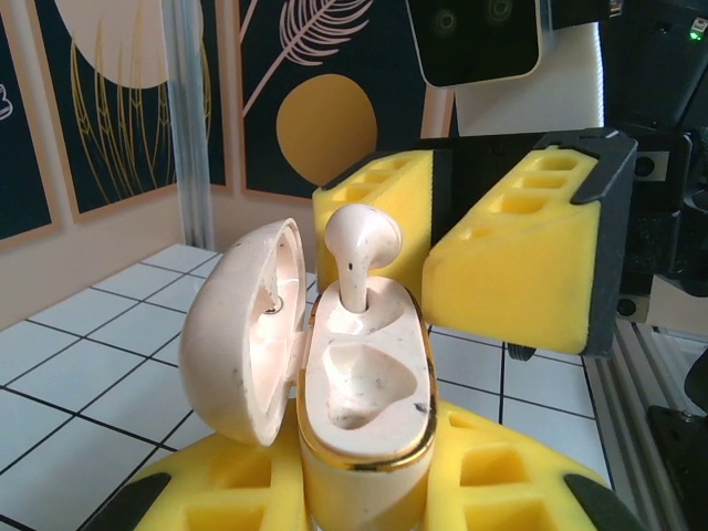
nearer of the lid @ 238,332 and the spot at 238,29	lid @ 238,332
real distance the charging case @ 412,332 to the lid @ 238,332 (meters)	0.04
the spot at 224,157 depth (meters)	0.79
